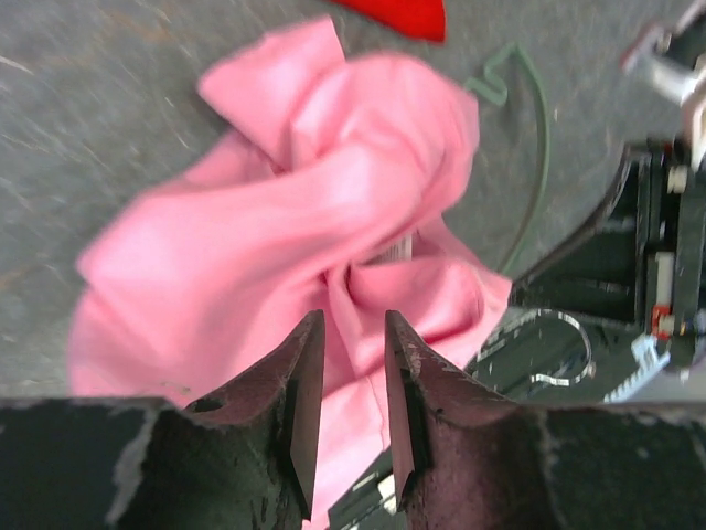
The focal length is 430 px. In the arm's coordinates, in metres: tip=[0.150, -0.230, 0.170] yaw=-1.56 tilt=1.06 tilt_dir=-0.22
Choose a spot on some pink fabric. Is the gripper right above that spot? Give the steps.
Pink fabric: pixel (344, 155)
Going straight down, the gripper lands at: (265, 322)
Offset right in the image ≈ 0.030 m
Offset up in the image ≈ 0.097 m
Image right, in the arm's axes = (cos(yaw), sin(yaw)) = (cos(-1.56), sin(-1.56)) = (0.011, -1.000)
Image up, in the arm's axes = (-sin(yaw), cos(yaw)) = (1.000, 0.011)
Move = offset right × image right + offset up × image up = 0.030 × (0.011, -1.000) + 0.097 × (1.000, 0.011) = (0.097, -0.029) m
Goal = tip + move = (0.150, -0.230) + (0.097, -0.029) = (0.247, -0.259) m
Distance to move = √(0.097² + (-0.029)²) = 0.101 m
Lined up (within 0.02 m)? 0.101 ≥ 0.02, so no
